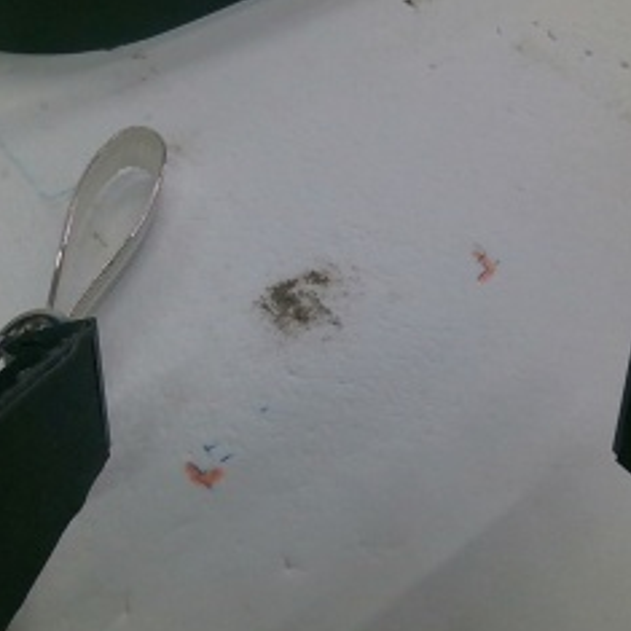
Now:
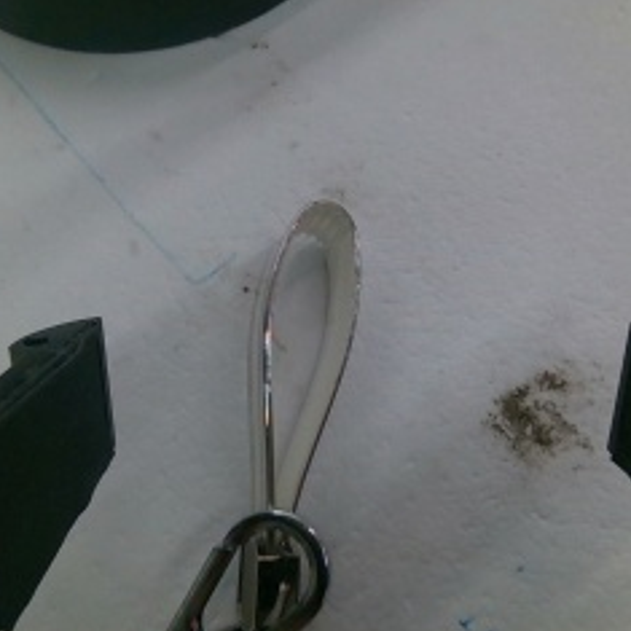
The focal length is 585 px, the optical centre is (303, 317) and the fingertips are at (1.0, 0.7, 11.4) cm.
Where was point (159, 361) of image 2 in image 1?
[3, 248]
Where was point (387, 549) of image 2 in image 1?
[155, 389]
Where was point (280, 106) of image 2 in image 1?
[144, 93]
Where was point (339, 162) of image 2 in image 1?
[181, 129]
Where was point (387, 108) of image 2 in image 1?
[227, 99]
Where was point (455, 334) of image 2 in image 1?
[245, 242]
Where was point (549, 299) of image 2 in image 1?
[325, 223]
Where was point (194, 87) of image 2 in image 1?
[82, 78]
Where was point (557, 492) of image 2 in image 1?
[306, 355]
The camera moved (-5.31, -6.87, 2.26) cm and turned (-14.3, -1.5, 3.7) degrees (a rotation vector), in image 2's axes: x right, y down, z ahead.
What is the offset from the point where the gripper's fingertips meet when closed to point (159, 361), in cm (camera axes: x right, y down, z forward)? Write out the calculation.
In image 1: (3, 248)
Lens distortion: small
With the camera's turn undone = (3, 248) rotated by (14.3, 1.5, -3.7) degrees = (-4, 115)
Shift in y = 115 - 361 = -246 px
Pixels from centre = 115 - 317 = -202 px
Depth = (focal length * move down - pixels from centre * move ahead) / shift = (585 * (-6.87) - (-202) * 2.26) / (-246) = (-4018.95 - (-456.52)) / (-246) = -3562.43 / (-246) = 14.5 cm
Right of the camera = (x - centre x) * depth / focal length = (159 - 303) * 14.5 / 585 = -3.6 cm
Down from the camera = (y - centre y) * depth / focal length = (361 - 317) * 14.5 / 585 = 1.1 cm
From the fingertips = (right, down, depth) - fingertips = (-3.6, 1.1, 14.5) - (1.0, 0.7, 11.4) = (-4.6, 0.4, 3.1) cm
If I closed now, would that point be between the fingertips? no
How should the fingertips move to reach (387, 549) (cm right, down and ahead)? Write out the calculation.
In image 1: (155, 389)
Lens distortion: small
With the camera's turn undone = (155, 389) rotated by (14.3, 1.5, -3.7) degrees = (172, 251)
Shift in y = 251 - 549 = -298 px
Pixels from centre = 251 - 317 = -66 px
Depth = (focal length * move down - pixels from centre * move ahead) / shift = (585 * (-6.87) - (-66) * 2.26) / (-298) = (-4018.95 - (-149.16)) / (-298) = -3869.79 / (-298) = 13.0 cm
Right of the camera = (x - centre x) * depth / focal length = (387 - 303) * 13.0 / 585 = 1.9 cm
Down from the camera = (y - centre y) * depth / focal length = (549 - 317) * 13.0 / 585 = 5.2 cm
From the fingertips = (right, down, depth) - fingertips = (1.9, 5.2, 13.0) - (1.0, 0.7, 11.4) = (0.9, 4.5, 1.6) cm
If I closed now, would that point be between the fingertips? no
